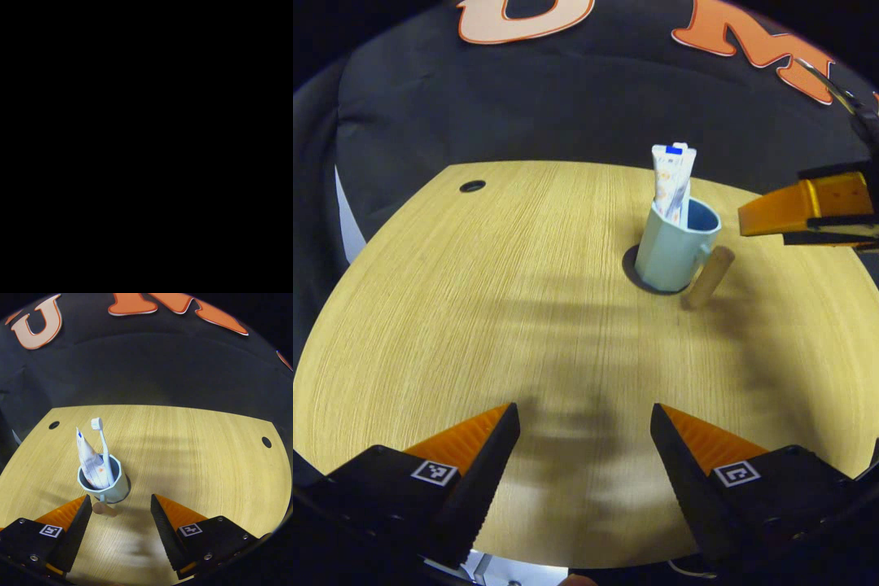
- What's the depth of the black cloth wall @ (142, 370) in this frame? Use a full sentence.
- From the lens, the black cloth wall @ (142, 370) is about 39.6 cm away.
- What's the as-the-crow-flies distance from the point at (140, 384) to the black cloth wall @ (142, 370)? Use a full sentence.
- Measured in 3D, the distance from the point at (140, 384) to the black cloth wall @ (142, 370) is 6.8 cm.
- Could you estimate how far the point at (140, 384) is from the camera? Use a full sentence.
- From the lens, the point at (140, 384) is about 45.4 cm away.
- Do you think the point at (67, 421) or the point at (65, 463) is closer to the camera? Use a full sentence.
- Of the two, the point at (67, 421) and the point at (65, 463), the one nearest the camera is the point at (65, 463).
